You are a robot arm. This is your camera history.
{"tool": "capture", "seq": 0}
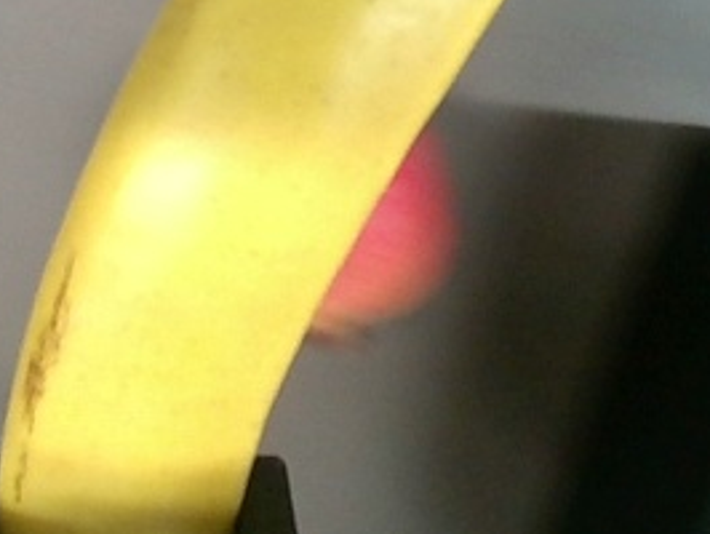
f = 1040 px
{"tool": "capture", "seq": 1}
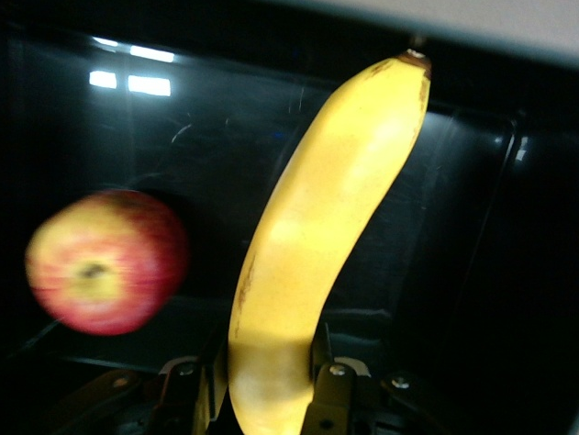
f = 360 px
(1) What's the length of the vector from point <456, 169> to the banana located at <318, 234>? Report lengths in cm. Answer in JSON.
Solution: {"estimate_cm": 14.4}
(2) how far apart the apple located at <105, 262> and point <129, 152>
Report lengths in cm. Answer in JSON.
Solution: {"estimate_cm": 8.0}
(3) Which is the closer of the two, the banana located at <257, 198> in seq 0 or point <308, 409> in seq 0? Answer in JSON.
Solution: {"estimate": "banana located at <257, 198> in seq 0"}
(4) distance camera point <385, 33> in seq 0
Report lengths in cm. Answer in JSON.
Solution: {"estimate_cm": 12.0}
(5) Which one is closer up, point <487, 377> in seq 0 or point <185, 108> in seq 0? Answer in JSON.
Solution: {"estimate": "point <185, 108> in seq 0"}
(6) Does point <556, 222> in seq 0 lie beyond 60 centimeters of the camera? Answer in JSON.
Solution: {"estimate": false}
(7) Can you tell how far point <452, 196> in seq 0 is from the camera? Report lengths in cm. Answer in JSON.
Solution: {"estimate_cm": 34.9}
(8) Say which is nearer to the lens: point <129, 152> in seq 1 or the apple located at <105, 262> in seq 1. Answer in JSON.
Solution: {"estimate": "apple located at <105, 262> in seq 1"}
